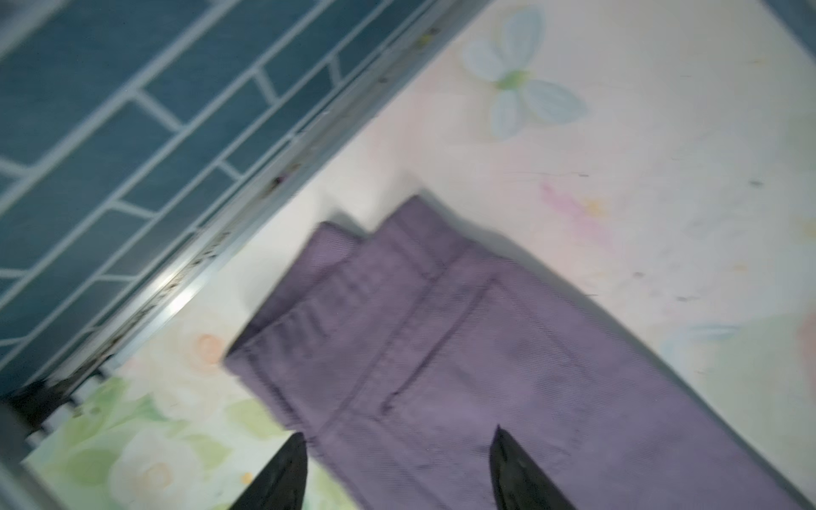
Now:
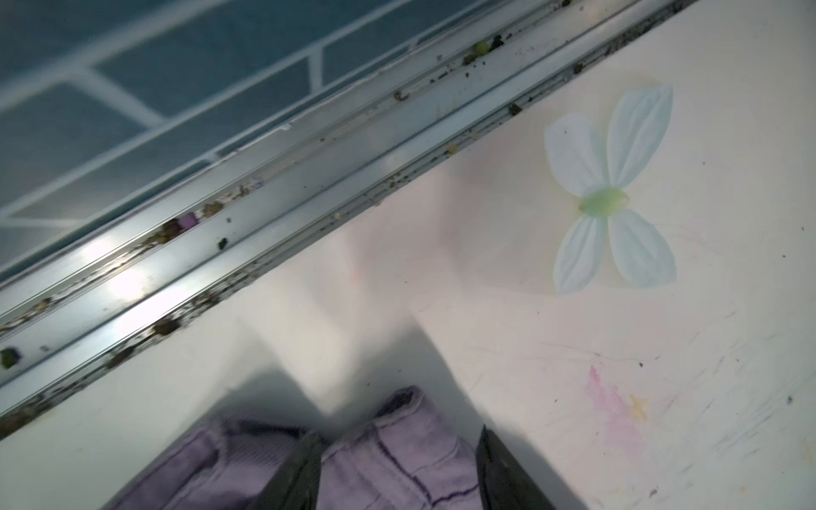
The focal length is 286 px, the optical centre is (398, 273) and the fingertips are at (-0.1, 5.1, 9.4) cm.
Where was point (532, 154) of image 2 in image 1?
[457, 68]
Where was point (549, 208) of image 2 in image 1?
[476, 93]
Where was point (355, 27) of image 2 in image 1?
[349, 39]
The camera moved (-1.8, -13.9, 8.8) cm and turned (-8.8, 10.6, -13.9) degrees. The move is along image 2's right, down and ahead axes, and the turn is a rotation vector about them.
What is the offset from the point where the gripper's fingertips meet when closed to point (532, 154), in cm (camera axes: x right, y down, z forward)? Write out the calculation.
Match in image 1: (457, 68)
Lens distortion: small, but non-square pixels can throw off triangulation
Depth ≈ 14.5 cm
Right of the camera ≈ 6.8 cm
Down from the camera ≈ -5.7 cm
From the fingertips = (right, down, depth) - fingertips = (6.8, -5.7, 14.5) - (-0.1, 5.1, 9.4) = (6.9, -10.8, 5.1) cm
Would the fingertips close on that exact spot? no
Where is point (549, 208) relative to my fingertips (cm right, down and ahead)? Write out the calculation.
Match in image 1: (476, 93)
Lens distortion: small, but non-square pixels can throw off triangulation
Depth ≈ 15.1 cm
Right of the camera ≈ 8.0 cm
Down from the camera ≈ -3.2 cm
From the fingertips = (right, down, depth) - fingertips = (8.0, -3.2, 15.1) - (-0.1, 5.1, 9.4) = (8.1, -8.3, 5.7) cm
Would the fingertips close on that exact spot? no
